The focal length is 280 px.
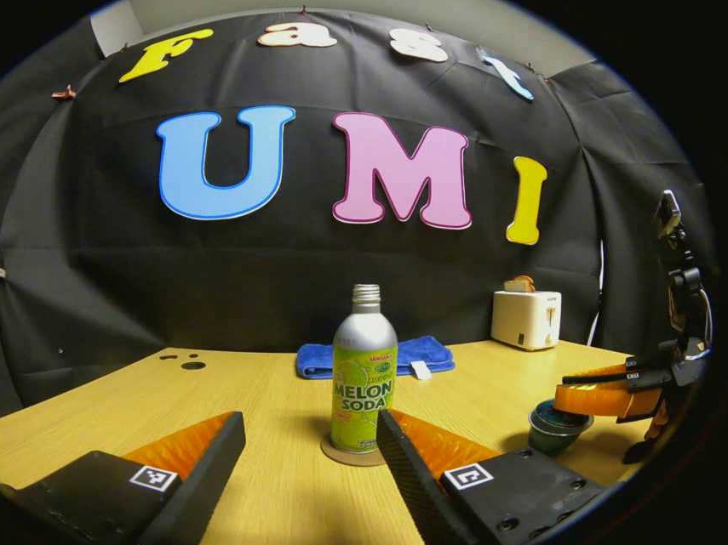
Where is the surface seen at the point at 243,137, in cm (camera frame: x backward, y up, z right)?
(-48.1, 34.2, -24.2)

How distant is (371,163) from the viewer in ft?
1.821

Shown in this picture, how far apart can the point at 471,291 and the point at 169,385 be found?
68.5cm

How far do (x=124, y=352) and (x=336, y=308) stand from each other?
0.543 meters

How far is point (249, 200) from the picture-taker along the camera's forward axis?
49.4 centimetres

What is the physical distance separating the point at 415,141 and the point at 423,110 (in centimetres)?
12.8

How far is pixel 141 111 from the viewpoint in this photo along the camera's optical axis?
1.327 ft

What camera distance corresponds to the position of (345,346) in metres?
0.221

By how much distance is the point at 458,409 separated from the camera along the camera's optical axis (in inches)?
12.37

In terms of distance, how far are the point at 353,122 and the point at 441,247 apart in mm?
383

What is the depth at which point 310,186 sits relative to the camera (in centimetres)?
53.1

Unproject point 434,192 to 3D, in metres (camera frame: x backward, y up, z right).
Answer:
(-0.590, 0.207, 0.168)

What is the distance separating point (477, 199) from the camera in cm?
62.4

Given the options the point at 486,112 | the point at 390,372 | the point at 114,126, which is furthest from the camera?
the point at 486,112

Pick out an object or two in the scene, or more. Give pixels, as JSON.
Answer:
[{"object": "water bottle", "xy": [364, 374]}]

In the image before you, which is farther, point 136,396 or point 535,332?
point 535,332

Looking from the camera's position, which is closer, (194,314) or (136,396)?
(136,396)

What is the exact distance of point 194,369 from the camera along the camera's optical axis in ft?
1.368
